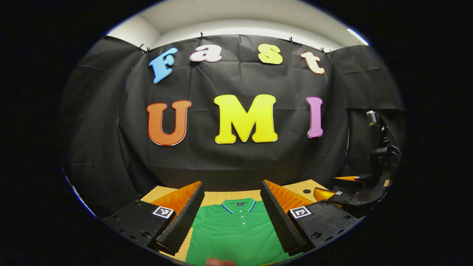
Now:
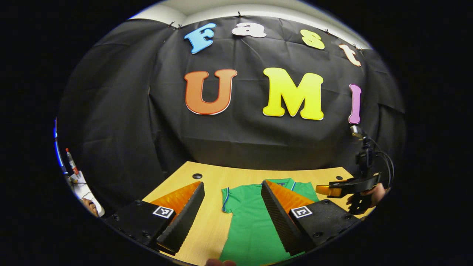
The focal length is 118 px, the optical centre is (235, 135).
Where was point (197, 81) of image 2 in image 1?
[157, 113]
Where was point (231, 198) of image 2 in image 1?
hidden
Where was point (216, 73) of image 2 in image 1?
[173, 105]
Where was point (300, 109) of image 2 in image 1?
[252, 133]
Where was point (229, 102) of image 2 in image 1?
[185, 133]
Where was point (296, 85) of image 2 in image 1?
[246, 111]
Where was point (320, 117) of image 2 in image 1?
[274, 138]
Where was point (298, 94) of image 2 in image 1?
[248, 119]
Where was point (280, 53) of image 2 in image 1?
[232, 77]
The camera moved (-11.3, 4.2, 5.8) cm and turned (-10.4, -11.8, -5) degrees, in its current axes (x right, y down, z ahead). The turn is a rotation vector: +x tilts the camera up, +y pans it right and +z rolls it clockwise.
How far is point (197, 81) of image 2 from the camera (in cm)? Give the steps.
Match in image 1: (157, 113)
Lens distortion: too large to triangulate
Depth ≈ 58.0 cm
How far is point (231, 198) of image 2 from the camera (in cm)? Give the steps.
Match in image 1: hidden, so can't triangulate
Depth ≈ 38.8 cm
